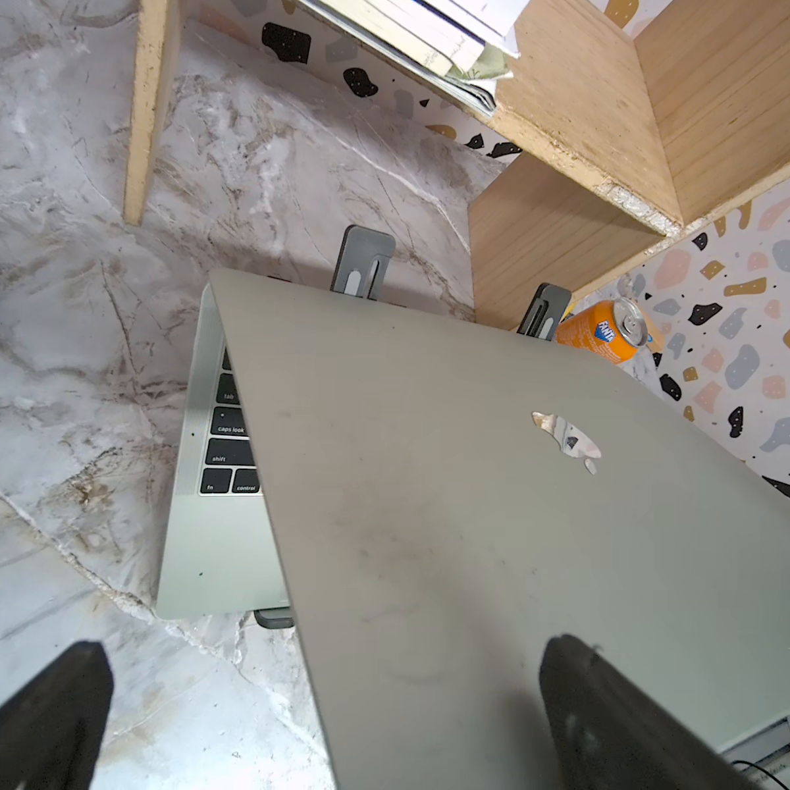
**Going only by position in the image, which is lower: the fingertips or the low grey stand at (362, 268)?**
The fingertips

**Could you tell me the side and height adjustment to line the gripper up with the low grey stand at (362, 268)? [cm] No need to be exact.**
Right: 2 cm, up: 4 cm

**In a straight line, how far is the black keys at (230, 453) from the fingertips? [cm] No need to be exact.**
17 cm

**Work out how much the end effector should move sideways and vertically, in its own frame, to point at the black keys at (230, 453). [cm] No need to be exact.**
Left: 6 cm, down: 5 cm

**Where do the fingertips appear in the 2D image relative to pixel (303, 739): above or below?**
Above

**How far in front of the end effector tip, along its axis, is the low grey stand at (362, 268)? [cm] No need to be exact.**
19 cm

